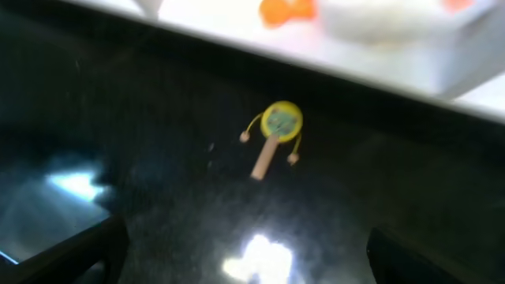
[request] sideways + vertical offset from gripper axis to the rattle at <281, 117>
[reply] Right by 3.3 cm / down by 5.1 cm.
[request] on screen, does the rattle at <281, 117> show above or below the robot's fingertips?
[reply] Above.
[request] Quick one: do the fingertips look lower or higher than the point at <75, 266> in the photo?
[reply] Higher.
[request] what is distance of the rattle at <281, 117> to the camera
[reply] 32.5 cm.
